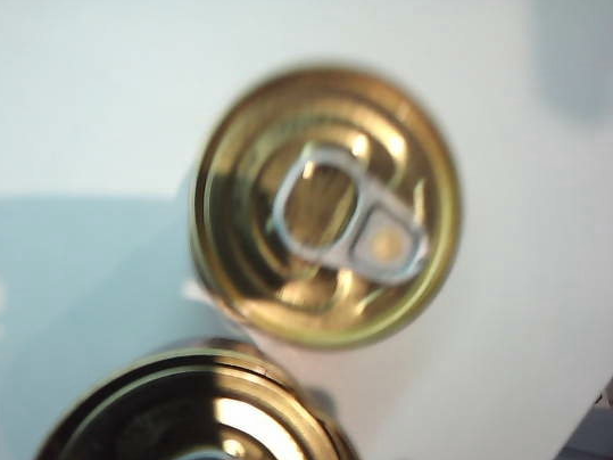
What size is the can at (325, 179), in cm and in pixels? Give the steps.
Actual size ≈ 5.4 cm
Opposite edges: (325, 67), (325, 346)
Size in pixels = 346 - 67 = 279 px
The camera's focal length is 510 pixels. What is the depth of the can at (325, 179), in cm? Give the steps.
Depth = focal length × actual size / size in pixels = 510 × 5.4 / 279 = 9.9 cm
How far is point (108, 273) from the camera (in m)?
0.164
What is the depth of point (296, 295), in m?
0.103
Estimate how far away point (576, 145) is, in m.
0.189
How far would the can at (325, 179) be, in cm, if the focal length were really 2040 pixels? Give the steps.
Depth = focal length × actual size / size in pixels = 2040 × 5.4 / 279 = 39.5 cm
